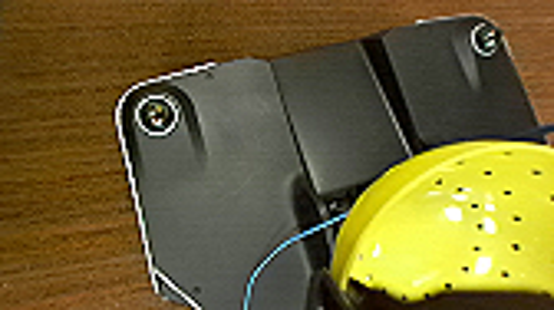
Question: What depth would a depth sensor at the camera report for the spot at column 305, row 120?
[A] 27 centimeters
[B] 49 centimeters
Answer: [B] 49 centimeters

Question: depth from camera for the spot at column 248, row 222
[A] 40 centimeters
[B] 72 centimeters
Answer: [A] 40 centimeters

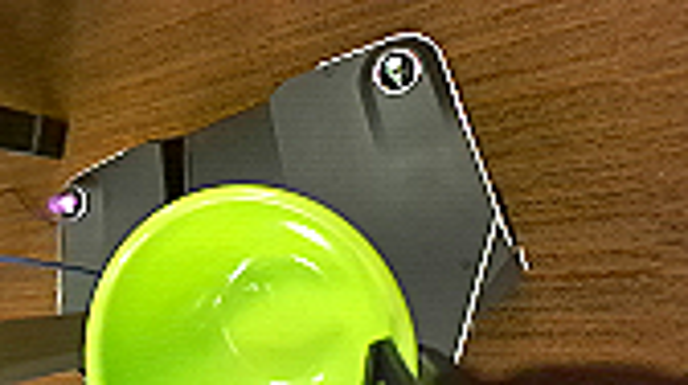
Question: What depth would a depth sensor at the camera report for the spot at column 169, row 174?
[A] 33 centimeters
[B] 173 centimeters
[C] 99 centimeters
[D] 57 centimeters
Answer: [D] 57 centimeters

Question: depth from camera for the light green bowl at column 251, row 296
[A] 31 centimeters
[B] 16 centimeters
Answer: [B] 16 centimeters

